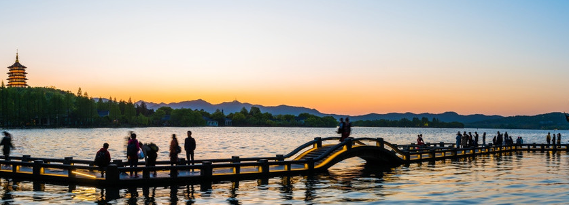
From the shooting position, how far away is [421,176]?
2827cm

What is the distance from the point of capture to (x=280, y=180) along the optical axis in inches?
1009

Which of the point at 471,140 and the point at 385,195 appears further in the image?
the point at 471,140

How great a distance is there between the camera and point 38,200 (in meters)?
18.3

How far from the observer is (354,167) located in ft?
117

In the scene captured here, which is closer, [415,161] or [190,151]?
[190,151]

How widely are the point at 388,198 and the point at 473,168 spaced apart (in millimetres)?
16284

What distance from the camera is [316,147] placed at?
1341 inches

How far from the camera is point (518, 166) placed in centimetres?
3513

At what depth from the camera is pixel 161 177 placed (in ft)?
75.5

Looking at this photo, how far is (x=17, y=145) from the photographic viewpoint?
81.1 m

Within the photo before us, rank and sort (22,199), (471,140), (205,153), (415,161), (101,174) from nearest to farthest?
(22,199)
(101,174)
(415,161)
(471,140)
(205,153)

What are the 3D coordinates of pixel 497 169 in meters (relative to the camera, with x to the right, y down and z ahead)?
(13.56, 4.27, 33.28)

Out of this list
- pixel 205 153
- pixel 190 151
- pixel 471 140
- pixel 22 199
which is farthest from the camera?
pixel 205 153

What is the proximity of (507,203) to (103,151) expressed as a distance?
15854 millimetres

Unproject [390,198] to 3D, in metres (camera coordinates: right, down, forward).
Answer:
(3.99, 3.61, 19.77)

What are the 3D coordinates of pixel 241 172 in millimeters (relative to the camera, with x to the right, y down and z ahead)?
(-2102, 3468, 26217)

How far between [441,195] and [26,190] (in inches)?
635

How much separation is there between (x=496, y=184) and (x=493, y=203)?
6351mm

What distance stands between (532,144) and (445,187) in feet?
130

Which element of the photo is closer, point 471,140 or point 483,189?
point 483,189

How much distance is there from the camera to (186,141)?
27944 mm

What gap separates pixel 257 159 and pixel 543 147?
40.1m
